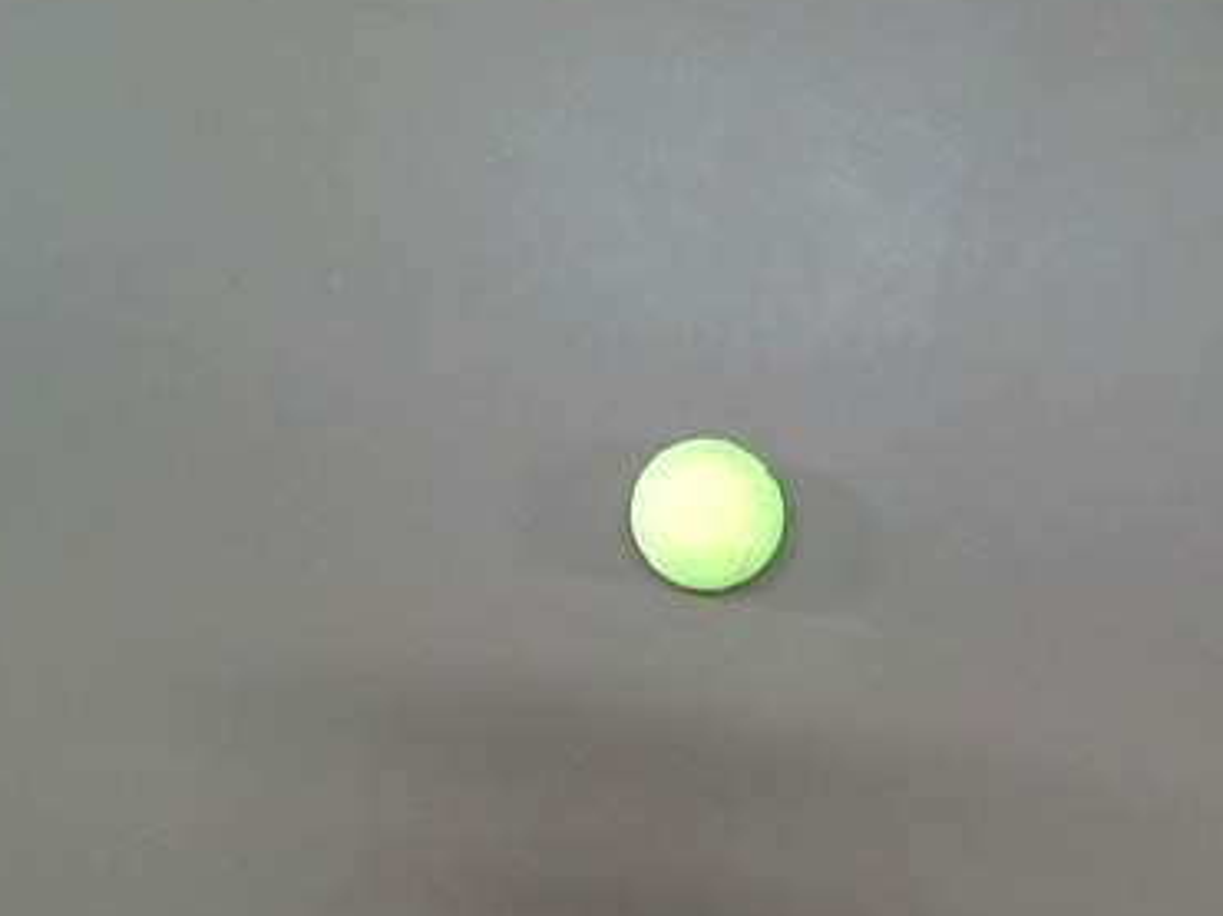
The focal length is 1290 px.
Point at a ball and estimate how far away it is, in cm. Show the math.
Position in the image: (709, 517)
Edges: (629, 515), (785, 515)
Size in pixels = 785 − 629 = 156 px
Real size ≈ 6.7 cm
Distance from the camera = focal length × real size / size in pixels = 1290 × 6.7 / 156 = 55.4 cm
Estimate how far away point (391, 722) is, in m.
0.60
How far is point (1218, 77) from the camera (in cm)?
54.7
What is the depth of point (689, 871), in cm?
61.4
